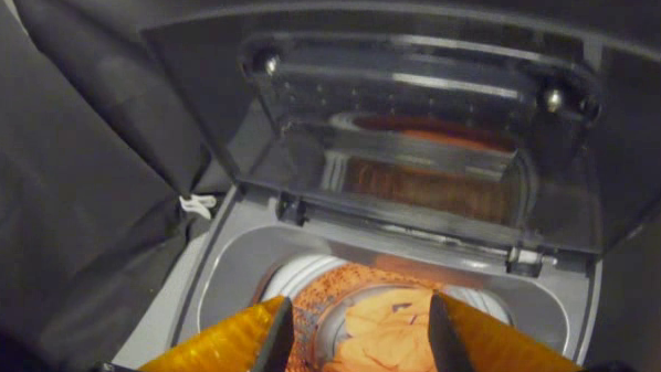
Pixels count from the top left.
Q: Compute the depth of the washing machine @ x=227, y=278 in camera coordinates. Report lengths in centimeters.
A: 33.5 centimetres
Q: Where along the depth axis is pixel x=590, y=288, counting from the camera in centimeters?
A: 23.3 centimetres
Q: dist pixel x=310, y=118 to the washing machine @ x=227, y=278 in centimeters?
A: 21.4 centimetres
Q: Pixel x=310, y=118 and pixel x=364, y=233: which one is nearer to the camera?
A: Pixel x=310, y=118
